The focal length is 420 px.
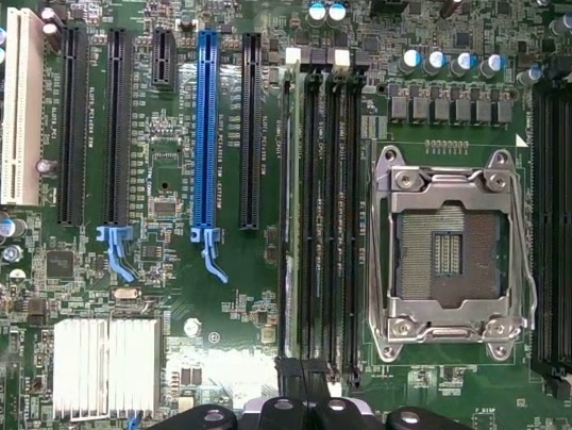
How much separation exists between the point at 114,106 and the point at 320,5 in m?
0.11

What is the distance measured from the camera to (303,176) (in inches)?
7.83

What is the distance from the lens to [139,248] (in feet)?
0.64

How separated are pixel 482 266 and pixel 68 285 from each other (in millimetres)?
196

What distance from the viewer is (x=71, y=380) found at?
0.18 metres

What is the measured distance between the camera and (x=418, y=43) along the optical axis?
0.674ft

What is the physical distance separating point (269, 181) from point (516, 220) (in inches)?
4.81

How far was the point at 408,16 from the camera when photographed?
0.20 m

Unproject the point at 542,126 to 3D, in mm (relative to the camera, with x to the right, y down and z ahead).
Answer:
(125, -43, 204)

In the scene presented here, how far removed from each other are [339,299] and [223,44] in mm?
133

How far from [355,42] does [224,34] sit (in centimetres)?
6.3

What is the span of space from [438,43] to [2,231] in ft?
0.73

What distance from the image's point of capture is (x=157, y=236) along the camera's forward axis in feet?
0.64

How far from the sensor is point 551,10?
0.21 m

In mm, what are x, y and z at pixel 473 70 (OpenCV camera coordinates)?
(93, -71, 207)

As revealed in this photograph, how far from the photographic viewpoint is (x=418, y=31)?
206 mm

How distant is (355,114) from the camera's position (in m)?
0.20

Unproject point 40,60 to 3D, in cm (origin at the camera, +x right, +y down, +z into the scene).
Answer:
(-11.3, -7.1, 19.0)
